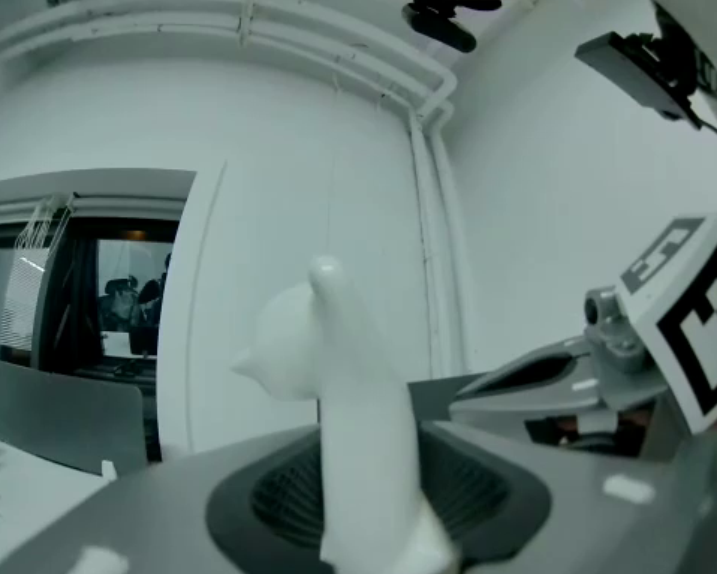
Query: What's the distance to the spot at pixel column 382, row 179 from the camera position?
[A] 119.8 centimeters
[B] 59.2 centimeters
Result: [A]
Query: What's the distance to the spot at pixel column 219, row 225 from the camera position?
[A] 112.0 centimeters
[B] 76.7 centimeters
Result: [B]
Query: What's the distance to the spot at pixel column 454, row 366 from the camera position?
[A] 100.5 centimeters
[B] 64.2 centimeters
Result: [A]
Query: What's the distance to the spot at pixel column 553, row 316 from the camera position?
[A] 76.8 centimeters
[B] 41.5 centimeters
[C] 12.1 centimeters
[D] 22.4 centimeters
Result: [A]
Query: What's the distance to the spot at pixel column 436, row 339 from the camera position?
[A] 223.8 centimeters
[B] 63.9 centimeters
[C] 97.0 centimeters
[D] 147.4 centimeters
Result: [C]
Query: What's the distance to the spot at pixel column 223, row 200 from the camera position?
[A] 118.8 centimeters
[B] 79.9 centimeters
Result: [B]
